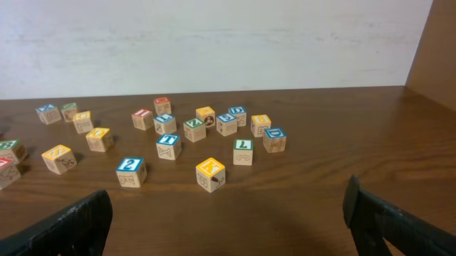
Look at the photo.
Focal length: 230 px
<question>Between the plain-sided cube near <132, 171> and the plain yellow-faced cube near <211, 168>, which has the larger pixel column number, counting from the image's left edge: the plain-sided cube near <132, 171> or the plain yellow-faced cube near <211, 168>?</question>
<answer>the plain yellow-faced cube</answer>
<question>Quick one: tapping the plain yellow-faced cube near <211, 168> to move it nearer the plain-sided cube near <132, 171>. left or right side, as seen in the image?</question>
<answer>right</answer>
